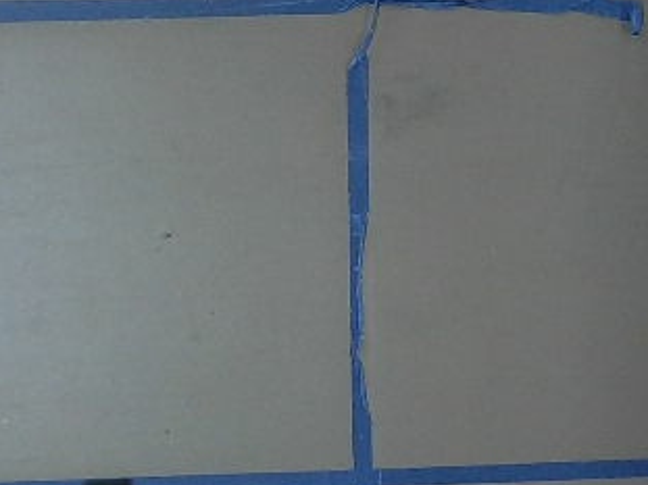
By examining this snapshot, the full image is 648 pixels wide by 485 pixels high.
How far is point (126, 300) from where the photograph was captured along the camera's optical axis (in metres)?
0.482

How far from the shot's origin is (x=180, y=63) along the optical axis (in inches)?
17.81

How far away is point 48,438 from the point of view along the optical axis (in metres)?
0.500

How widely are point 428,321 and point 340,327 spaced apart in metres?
0.043

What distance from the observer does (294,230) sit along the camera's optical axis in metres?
0.473

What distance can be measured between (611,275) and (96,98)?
10.41 inches

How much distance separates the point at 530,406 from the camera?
49.6 centimetres

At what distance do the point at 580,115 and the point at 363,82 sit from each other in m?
0.106

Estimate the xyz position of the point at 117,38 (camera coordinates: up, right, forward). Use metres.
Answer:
(0.096, -0.097, 0.449)

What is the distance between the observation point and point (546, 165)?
0.465 m

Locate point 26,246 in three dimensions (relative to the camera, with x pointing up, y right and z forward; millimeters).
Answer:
(-2, -144, 475)

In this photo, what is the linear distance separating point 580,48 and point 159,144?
0.206 meters

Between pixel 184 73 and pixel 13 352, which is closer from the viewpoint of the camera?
pixel 184 73

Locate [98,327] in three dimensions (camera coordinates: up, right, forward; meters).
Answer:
(-0.041, -0.110, 0.485)

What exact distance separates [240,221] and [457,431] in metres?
0.154

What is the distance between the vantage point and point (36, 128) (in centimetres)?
46.0

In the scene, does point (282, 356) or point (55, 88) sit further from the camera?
point (282, 356)

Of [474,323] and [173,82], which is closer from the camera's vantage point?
[173,82]

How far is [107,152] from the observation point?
1.520ft

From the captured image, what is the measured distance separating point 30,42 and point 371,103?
0.163 metres

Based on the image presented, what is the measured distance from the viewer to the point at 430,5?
0.445 m
